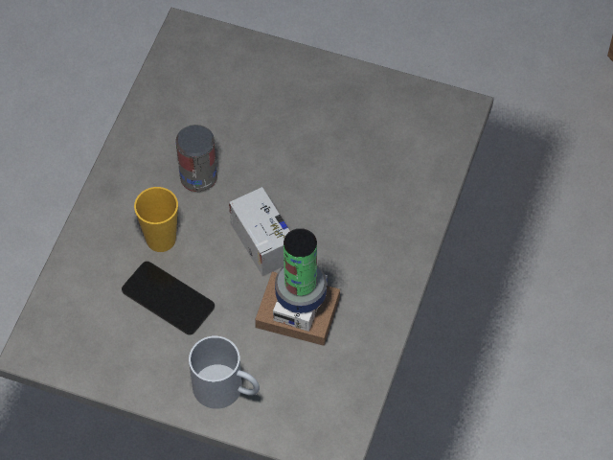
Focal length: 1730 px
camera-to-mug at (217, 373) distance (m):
2.87
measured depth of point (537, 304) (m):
3.64
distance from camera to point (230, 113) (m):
3.14
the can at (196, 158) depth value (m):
2.96
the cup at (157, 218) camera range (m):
2.99
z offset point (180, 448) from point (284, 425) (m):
0.65
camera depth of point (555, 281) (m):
3.67
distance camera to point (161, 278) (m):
2.95
